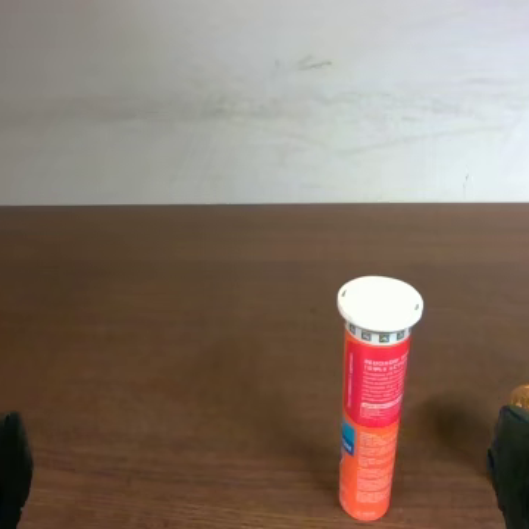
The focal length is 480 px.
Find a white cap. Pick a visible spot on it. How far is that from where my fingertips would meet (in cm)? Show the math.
Where the fingertips would meet: pixel (260, 434), depth ≈ 9.5 cm
White cap: pixel (378, 301), depth ≈ 18.8 cm
Ahead = object depth - fingertip depth = 18.8 - 9.5 = 9.3 cm
Right of the fingertips ≈ 4.5 cm
Down from the fingertips ≈ -1.9 cm
Total distance = √(ahead² + right² + down²) = √(9.3² + 4.5² + (-1.9)²) = 10.5 cm
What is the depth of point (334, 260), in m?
0.498
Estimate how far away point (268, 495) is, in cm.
27.1
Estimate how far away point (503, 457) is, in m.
0.091
